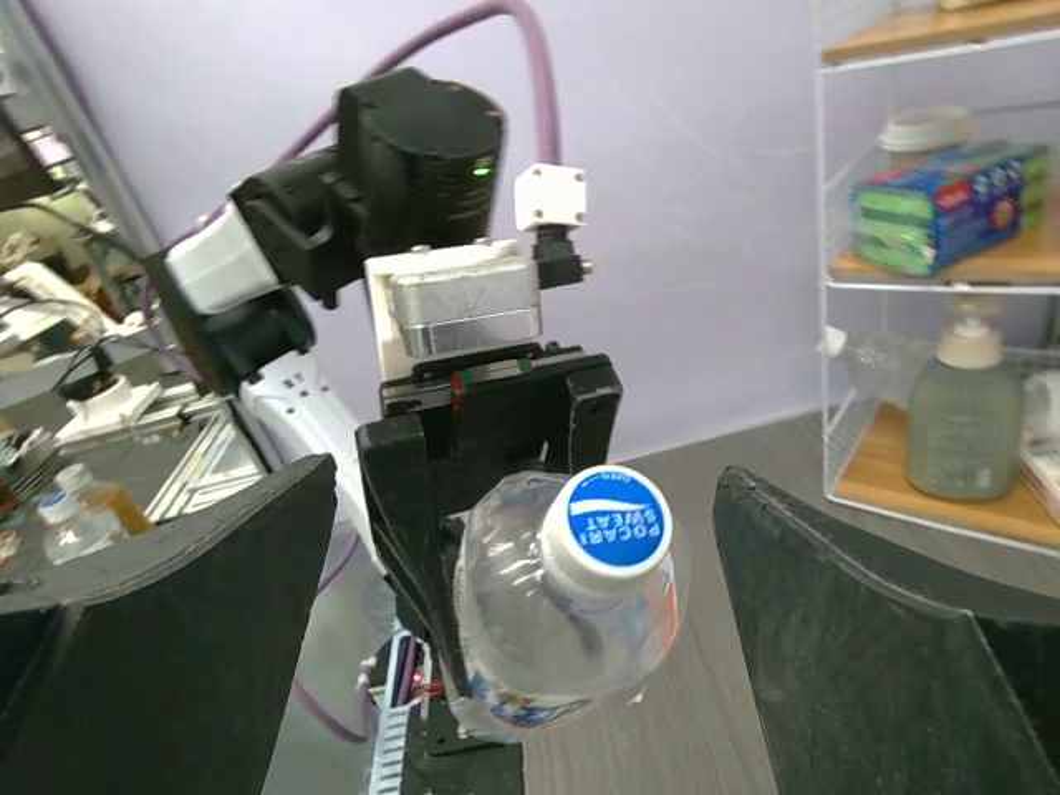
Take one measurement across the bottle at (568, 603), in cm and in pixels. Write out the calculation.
Actual span ~ 6.7 cm
Opposite edges: (455, 599), (683, 609)
Span in pixels = sqrt((683 - 455)**2 + (609 - 599)**2) = 228 px
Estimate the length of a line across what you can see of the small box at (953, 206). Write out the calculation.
Actual span ~ 8.1 cm
Opposite edges: (937, 157), (969, 256)
Span in pixels = sqrt((969 - 937)**2 + (256 - 157)**2) = 104 px
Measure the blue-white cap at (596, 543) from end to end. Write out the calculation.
Actual span ~ 3.4 cm
Opposite edges: (562, 587), (648, 480)
Span in pixels = sqrt((648 - 562)**2 + (587 - 480)**2) = 137 px
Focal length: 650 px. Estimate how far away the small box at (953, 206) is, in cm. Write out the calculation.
Distance from the camera = focal length * actual span / span in pixels = 650 * 8.1 / 104 = 50.6 cm
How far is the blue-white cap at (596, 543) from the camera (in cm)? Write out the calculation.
Distance from the camera = focal length * actual span / span in pixels = 650 * 3.4 / 137 = 16.1 cm
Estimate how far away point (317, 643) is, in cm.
67.2
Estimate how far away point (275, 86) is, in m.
0.641
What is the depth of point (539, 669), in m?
0.177
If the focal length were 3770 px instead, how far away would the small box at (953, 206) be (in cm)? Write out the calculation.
Distance from the camera = focal length * actual span / span in pixels = 3770 * 8.1 / 104 = 293.6 cm
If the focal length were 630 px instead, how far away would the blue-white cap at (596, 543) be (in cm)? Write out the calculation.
Distance from the camera = focal length * actual span / span in pixels = 630 * 3.4 / 137 = 15.6 cm
